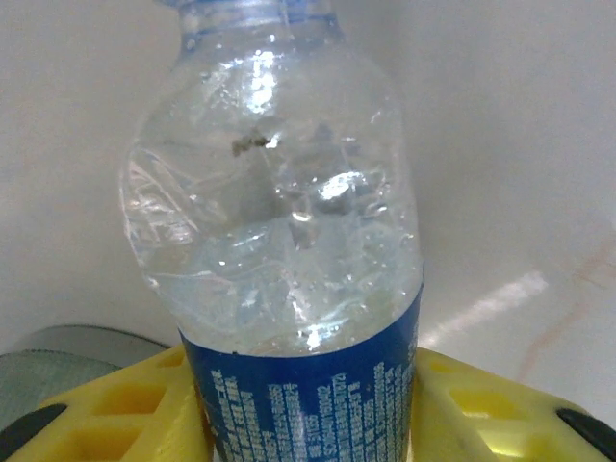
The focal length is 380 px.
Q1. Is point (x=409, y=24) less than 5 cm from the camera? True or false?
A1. False.

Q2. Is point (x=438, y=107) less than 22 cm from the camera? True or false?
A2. True.

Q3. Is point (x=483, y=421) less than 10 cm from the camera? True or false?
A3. True.

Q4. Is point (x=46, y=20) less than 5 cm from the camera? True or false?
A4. False.

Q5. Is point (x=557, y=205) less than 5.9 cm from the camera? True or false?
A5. False.

